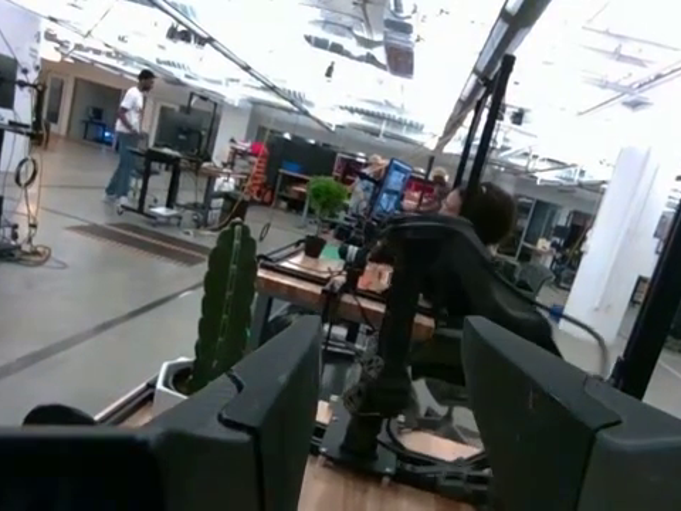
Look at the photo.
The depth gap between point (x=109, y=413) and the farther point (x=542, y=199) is 14.8 ft.
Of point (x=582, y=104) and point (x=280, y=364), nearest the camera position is point (x=280, y=364).
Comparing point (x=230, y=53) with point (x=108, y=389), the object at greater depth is point (x=230, y=53).
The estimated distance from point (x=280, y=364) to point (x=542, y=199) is 18.7 ft.
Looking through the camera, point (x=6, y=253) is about 12.0 ft away.
